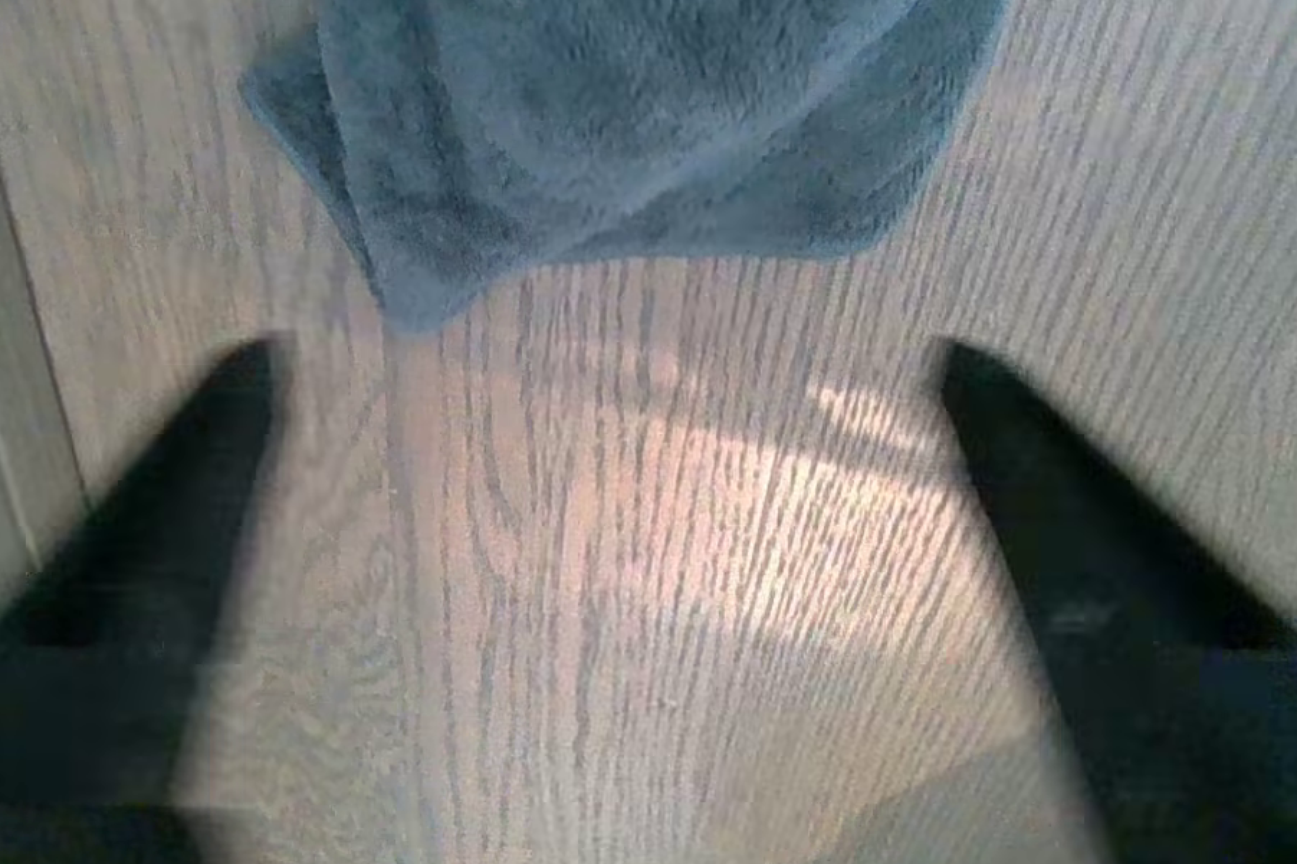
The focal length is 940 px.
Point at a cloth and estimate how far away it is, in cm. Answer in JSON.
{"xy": [617, 69], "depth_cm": 20.4}
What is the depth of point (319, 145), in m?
0.25
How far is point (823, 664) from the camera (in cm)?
34.2
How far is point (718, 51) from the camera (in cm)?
20.2
